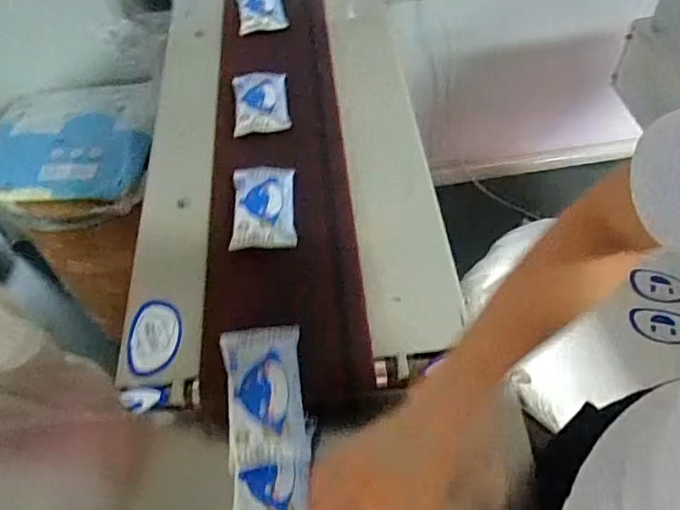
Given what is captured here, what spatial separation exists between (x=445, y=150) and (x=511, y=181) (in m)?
0.279

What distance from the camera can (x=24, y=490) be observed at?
0.841m

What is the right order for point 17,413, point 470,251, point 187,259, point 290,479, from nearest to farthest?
point 290,479 < point 187,259 < point 17,413 < point 470,251

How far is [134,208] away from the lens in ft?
3.851

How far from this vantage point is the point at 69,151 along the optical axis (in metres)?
1.202

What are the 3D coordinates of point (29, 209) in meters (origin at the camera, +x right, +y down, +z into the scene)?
(-0.648, -0.095, 1.157)

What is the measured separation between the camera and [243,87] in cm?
92.5

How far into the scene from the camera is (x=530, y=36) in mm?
1581

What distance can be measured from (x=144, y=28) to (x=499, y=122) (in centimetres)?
107.8

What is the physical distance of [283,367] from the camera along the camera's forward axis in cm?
61.4

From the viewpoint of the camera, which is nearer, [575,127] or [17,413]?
[17,413]

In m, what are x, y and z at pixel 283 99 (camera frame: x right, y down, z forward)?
(-0.093, -0.256, 0.912)

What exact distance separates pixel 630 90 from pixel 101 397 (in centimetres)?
127.9

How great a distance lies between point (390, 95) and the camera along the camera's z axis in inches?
59.25

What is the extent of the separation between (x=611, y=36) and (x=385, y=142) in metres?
0.722

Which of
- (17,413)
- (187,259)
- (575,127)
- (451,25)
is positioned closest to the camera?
(187,259)

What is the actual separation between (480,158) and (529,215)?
268 millimetres

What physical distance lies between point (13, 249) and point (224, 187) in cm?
133.4

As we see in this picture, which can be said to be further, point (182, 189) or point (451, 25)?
point (451, 25)

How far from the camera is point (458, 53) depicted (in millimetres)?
1498

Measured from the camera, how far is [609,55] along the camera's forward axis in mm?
1655

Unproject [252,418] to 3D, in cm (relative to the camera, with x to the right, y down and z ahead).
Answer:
(-9.4, 17.5, 59.6)

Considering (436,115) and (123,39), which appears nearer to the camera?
(123,39)
